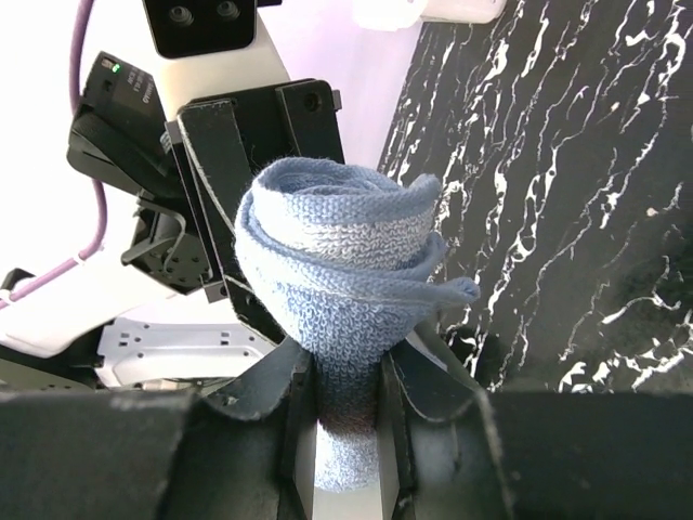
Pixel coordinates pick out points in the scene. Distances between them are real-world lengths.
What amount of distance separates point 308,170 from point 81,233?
65.2 centimetres

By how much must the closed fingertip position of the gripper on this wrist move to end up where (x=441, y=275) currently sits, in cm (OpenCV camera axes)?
(10.5, -0.7, 33.7)

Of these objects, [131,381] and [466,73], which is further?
[466,73]

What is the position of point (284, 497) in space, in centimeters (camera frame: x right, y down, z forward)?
(-1.2, 4.3, 7.7)

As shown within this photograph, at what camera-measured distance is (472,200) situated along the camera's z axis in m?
0.453

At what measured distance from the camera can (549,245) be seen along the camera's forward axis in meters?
0.347

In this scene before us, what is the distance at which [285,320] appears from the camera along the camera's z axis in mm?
109

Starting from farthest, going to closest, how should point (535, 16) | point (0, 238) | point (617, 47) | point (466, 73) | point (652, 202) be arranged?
point (0, 238) > point (466, 73) > point (535, 16) > point (617, 47) > point (652, 202)

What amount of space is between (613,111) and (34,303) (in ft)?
1.577

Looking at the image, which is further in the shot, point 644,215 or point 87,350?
point 87,350

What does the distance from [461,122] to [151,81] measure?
0.364m

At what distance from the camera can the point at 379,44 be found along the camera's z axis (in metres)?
0.665

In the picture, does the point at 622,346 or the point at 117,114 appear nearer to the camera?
the point at 117,114

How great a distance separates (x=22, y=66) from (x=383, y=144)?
505 millimetres

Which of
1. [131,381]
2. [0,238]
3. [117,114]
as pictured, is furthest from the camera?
[0,238]

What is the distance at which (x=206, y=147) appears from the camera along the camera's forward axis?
0.536 feet

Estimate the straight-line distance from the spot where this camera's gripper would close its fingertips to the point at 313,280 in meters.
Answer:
0.054

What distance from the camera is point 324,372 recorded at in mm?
112

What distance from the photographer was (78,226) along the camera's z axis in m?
0.631

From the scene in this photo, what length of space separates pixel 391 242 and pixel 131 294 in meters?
0.308

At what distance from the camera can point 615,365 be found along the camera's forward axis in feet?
0.913

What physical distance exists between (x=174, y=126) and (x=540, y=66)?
353mm

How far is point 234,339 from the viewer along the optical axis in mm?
461

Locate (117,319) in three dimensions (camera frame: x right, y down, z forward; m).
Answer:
(-0.252, 0.059, 0.455)

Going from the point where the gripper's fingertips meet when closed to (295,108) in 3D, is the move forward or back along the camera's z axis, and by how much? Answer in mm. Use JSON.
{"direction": "forward", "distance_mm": 25}

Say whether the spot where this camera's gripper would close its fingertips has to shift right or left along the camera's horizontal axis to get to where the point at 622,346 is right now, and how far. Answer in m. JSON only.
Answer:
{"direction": "right", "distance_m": 0.180}

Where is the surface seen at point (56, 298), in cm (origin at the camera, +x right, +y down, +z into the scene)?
(-24.0, 2.8, 34.3)
